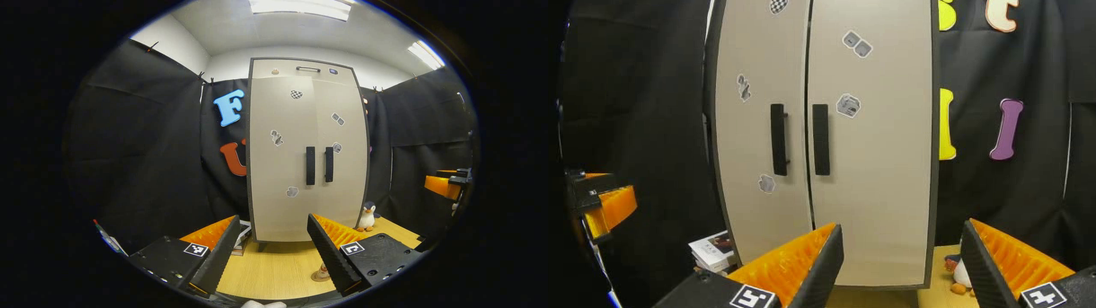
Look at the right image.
Which has the larger distance to the camera, the point at (847, 27) or the point at (1071, 50)?
The point at (1071, 50)
Distance of the point at (905, 197) from the lens?
13 cm
I want to know how far the beige cabinet near (867, 148) is from the point at (1071, 50).
29 cm
Could you estimate how far the beige cabinet near (867, 148) is from the camera?
12 cm
Is it the case that the point at (712, 266) is closer to the camera than the point at (882, 90)?
No
Measure the point at (905, 197) to the point at (882, 90), straight line.
6 cm
